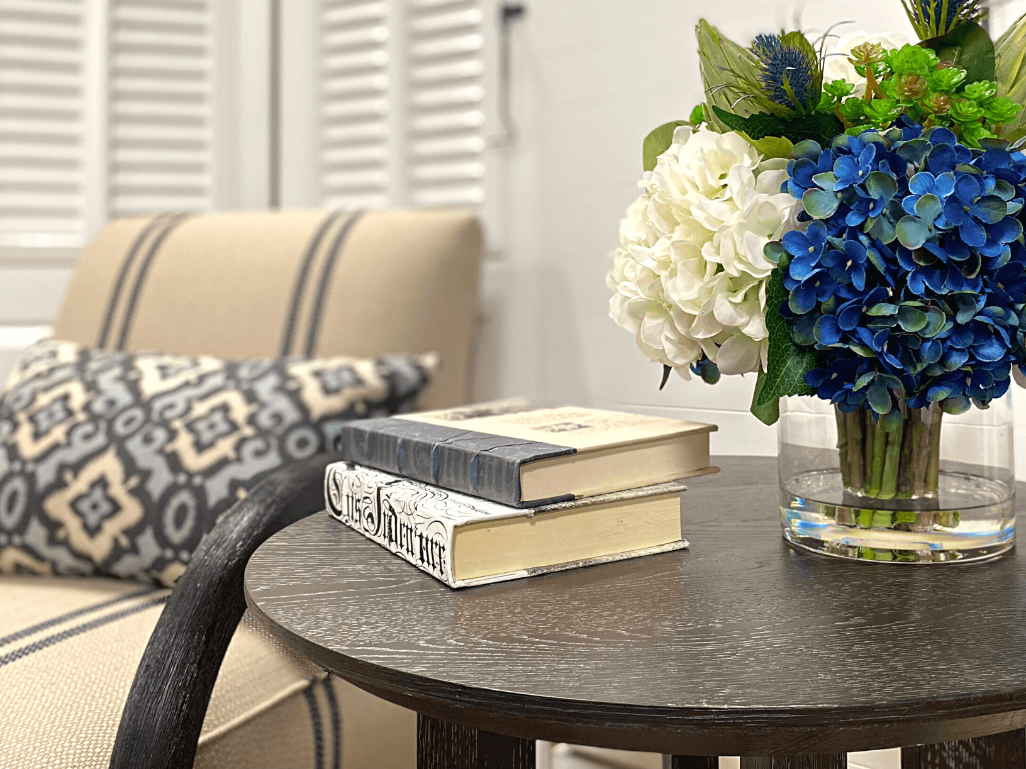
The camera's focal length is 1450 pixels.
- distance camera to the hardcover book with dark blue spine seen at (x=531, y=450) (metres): 0.804
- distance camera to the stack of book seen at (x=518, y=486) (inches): 30.9
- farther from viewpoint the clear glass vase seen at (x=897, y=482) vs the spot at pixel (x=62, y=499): spot at pixel (x=62, y=499)
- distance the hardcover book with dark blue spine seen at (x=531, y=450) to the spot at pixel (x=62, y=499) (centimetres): 56.3
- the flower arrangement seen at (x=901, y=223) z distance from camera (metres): 0.739
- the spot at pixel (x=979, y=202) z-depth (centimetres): 74.0
